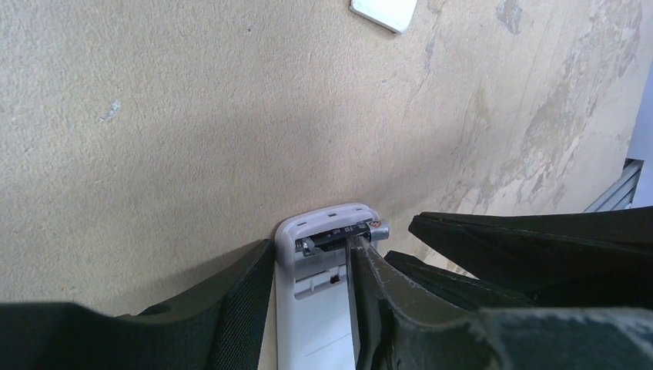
What distance separates the spot at 201,246 from the camera?
A. 0.13 metres
B. 0.29 metres
A.
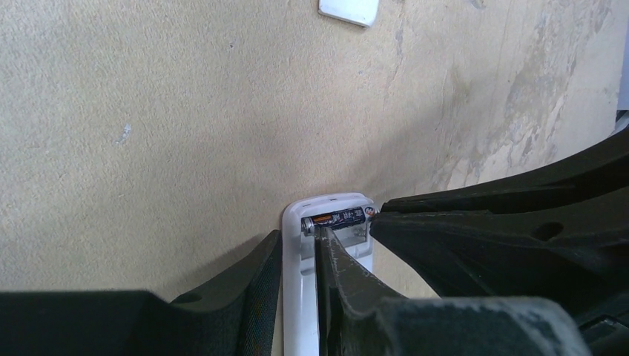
What distance separates the spot at 298,125 from the camera?
A. 0.16 metres
B. 0.41 metres
C. 0.65 metres
D. 0.25 metres
A.
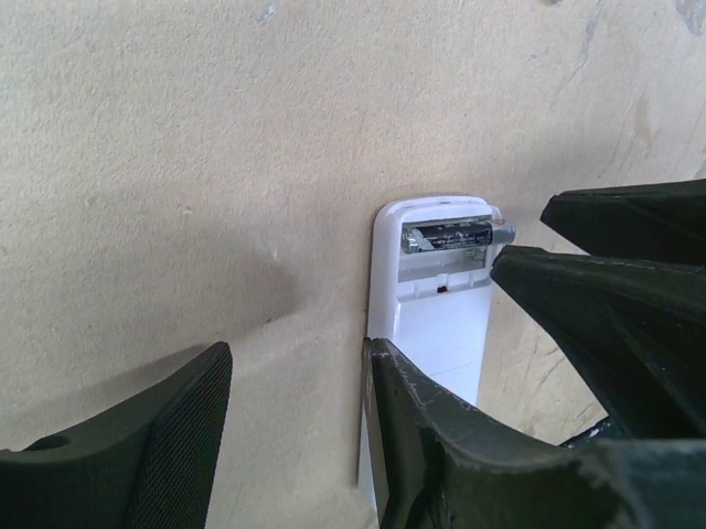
What distance separates the spot at 359,208 from the camera?
A. 0.06 metres
B. 0.04 metres
C. 0.17 metres
D. 0.10 metres
C.
